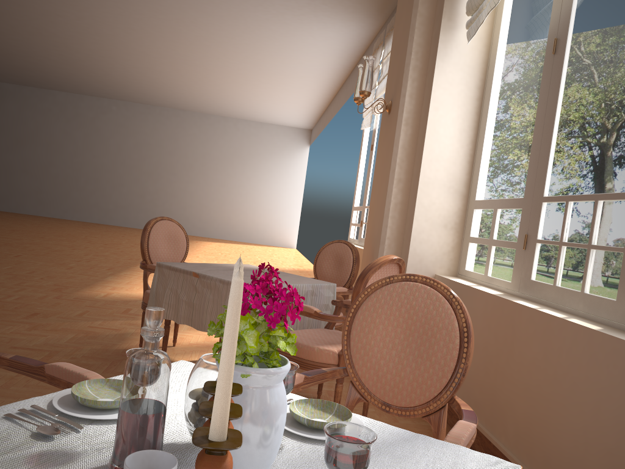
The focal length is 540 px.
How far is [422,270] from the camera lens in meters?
3.60

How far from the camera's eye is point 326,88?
12166 mm

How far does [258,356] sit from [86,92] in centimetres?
1802

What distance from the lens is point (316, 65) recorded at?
34.3 ft

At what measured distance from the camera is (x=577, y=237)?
235cm

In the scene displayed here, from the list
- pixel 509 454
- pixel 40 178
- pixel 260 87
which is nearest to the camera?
pixel 509 454

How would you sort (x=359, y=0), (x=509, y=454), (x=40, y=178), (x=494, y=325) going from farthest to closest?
1. (x=40, y=178)
2. (x=359, y=0)
3. (x=494, y=325)
4. (x=509, y=454)

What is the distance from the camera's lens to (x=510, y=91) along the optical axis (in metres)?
3.20

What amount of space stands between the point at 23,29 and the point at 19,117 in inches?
287

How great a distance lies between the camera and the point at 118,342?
385 cm

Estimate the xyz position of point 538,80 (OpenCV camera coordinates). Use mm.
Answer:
(1203, -857, 2886)

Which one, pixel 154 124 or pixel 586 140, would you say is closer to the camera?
pixel 586 140

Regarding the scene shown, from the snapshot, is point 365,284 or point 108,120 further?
point 108,120

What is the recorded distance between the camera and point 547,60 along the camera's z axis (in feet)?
9.15

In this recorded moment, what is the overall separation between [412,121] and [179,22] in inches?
263

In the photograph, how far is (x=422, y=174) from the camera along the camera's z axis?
357 cm

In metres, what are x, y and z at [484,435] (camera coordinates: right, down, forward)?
(0.82, 0.92, 2.58)

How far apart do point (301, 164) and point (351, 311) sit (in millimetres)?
16627

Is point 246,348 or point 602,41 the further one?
point 602,41

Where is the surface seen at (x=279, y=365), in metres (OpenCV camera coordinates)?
(-0.04, 0.16, 0.70)

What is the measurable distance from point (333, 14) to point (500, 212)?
5.63 meters

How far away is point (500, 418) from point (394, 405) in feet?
3.82

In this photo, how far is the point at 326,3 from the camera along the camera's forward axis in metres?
7.39
